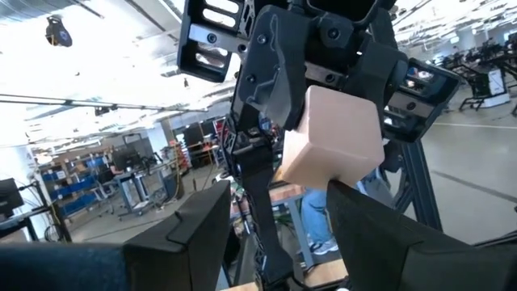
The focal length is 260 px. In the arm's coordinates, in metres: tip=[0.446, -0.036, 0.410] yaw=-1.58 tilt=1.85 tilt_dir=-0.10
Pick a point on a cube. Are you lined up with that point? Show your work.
Cube: pixel (333, 138)
Spot straight below the gripper: (284, 193)
Offset right in the picture ≈ 0.023 m
Offset up in the picture ≈ -0.012 m, after correcting for the viewing angle (in raw pixels, the point is above the landing spot)
Picture right, in the arm's axes = (cos(yaw), sin(yaw)) = (cos(-1.58), sin(-1.58)) = (-0.009, -1.000)
Picture up, in the arm's axes = (-sin(yaw), cos(yaw)) = (1.000, -0.009)
Move = offset right × picture right + offset up × picture up = 0.023 × (-0.009, -1.000) + (-0.012) × (1.000, -0.009) = (-0.012, -0.023) m
Goal = tip + move = (0.446, -0.036) + (-0.012, -0.023) = (0.434, -0.059) m
Distance to move = √((-0.012)² + (-0.023)²) = 0.026 m
Lined up (within 0.02 m)? 0.026 ≥ 0.02, so no
